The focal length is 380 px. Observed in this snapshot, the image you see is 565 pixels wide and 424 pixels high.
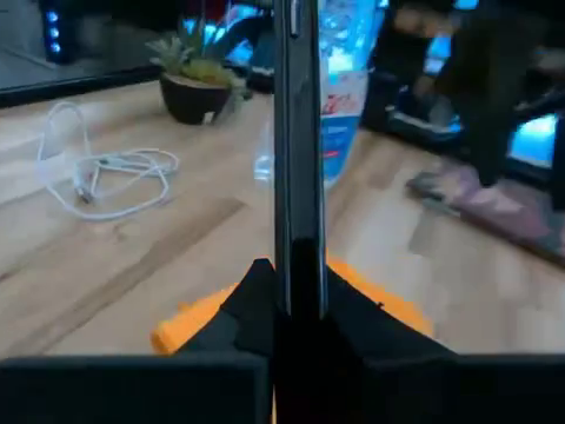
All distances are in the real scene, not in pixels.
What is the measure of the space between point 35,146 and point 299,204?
425 mm

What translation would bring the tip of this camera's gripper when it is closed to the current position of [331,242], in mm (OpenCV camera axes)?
(44, 8, 261)

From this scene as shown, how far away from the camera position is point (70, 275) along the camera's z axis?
0.26 meters

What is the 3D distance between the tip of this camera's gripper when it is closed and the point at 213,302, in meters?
0.13

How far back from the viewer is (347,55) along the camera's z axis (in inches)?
14.89

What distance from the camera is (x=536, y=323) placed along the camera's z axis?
0.34 meters

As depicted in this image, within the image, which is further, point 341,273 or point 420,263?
point 420,263

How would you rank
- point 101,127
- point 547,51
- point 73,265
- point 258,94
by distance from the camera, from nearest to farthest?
point 547,51 → point 73,265 → point 101,127 → point 258,94

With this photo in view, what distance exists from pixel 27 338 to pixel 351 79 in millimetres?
349

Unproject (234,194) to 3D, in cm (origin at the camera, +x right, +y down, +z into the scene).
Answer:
(-5.1, -1.8, 40.5)

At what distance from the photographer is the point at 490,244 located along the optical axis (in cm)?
43.8

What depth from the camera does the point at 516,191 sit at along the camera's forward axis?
54.2 centimetres

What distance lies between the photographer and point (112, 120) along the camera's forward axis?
497 mm

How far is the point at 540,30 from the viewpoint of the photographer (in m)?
0.20

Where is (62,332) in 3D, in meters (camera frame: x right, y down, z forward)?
(-0.133, 0.073, 0.221)

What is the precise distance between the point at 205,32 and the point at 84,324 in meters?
0.45

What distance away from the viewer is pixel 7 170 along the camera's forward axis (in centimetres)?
34.8

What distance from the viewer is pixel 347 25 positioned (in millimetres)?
370

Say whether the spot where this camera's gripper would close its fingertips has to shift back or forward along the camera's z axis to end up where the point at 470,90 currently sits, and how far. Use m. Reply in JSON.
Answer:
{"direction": "forward", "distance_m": 0.095}

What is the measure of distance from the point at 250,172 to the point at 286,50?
14.98 inches

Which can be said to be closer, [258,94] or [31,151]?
[31,151]

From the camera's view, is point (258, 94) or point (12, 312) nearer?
point (12, 312)

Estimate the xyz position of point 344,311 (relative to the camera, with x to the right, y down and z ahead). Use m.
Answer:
(0.012, 0.019, 0.074)

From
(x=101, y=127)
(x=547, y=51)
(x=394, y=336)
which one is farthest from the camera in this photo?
(x=101, y=127)

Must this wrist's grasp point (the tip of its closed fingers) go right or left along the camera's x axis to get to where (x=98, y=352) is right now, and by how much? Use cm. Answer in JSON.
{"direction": "left", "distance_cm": 11.1}

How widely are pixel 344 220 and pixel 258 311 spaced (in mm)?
347

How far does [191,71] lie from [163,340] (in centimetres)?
40.9
